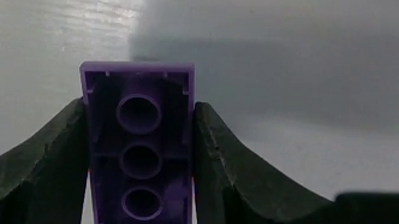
Prompt: How far away from the fingertips is the oblong purple brick at (140,176), in metres?
Response: 0.02 metres

